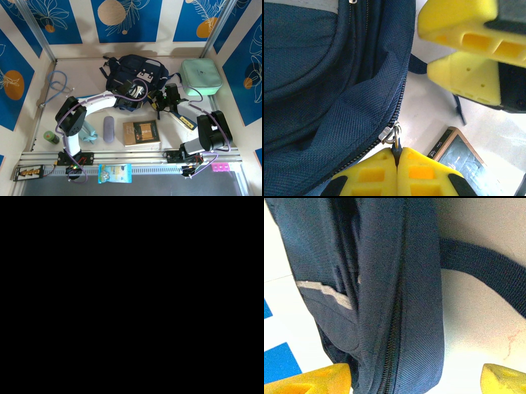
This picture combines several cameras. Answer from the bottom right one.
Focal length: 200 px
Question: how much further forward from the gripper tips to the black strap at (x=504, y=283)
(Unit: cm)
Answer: 3.9

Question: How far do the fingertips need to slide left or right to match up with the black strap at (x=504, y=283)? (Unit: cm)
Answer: right: 5.1

